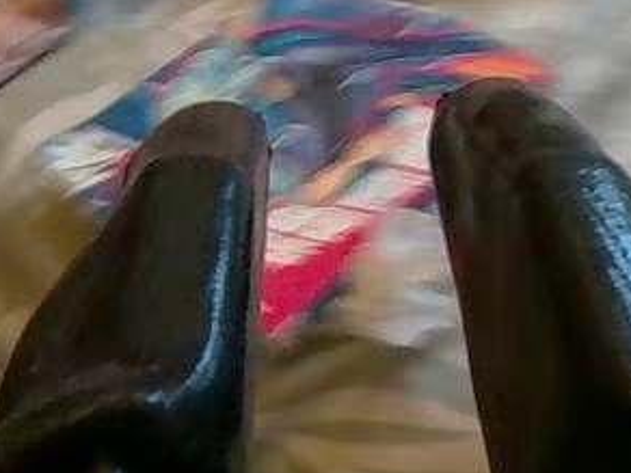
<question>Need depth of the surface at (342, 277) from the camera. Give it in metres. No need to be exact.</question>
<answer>0.35m.</answer>
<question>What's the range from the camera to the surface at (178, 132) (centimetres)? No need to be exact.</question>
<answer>8cm.</answer>
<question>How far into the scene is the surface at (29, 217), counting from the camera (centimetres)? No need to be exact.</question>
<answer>39cm.</answer>
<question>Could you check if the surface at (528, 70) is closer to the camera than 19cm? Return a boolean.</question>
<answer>False</answer>
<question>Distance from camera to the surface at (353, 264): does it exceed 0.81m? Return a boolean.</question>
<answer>False</answer>
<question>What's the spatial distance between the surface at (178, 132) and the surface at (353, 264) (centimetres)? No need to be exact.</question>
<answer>28cm.</answer>
